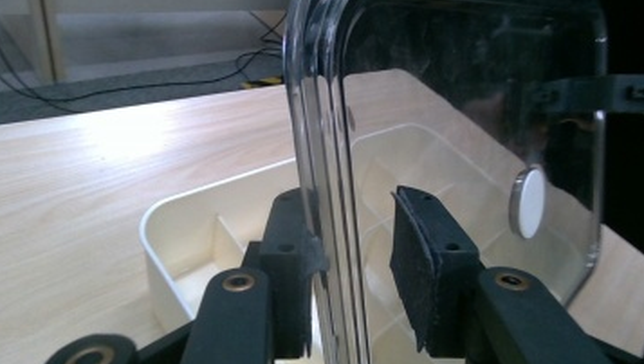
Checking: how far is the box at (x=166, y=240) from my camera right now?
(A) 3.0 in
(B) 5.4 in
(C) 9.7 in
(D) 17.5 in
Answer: (C)
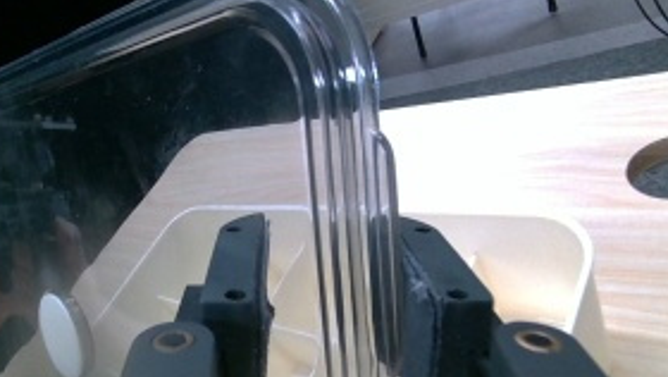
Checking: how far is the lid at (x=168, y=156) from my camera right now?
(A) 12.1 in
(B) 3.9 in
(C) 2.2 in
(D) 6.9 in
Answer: (D)
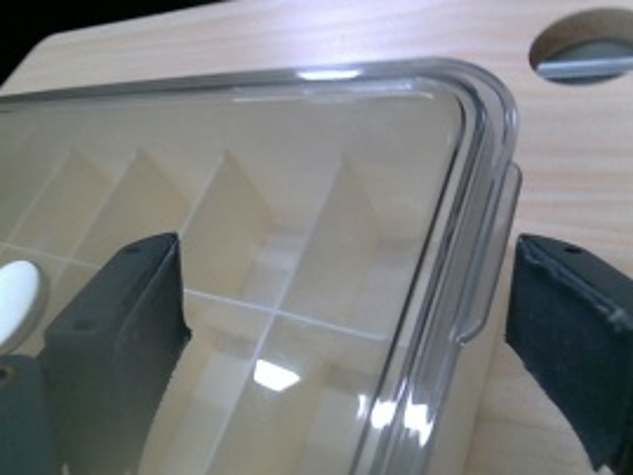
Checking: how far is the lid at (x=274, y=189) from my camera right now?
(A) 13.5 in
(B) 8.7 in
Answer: (B)
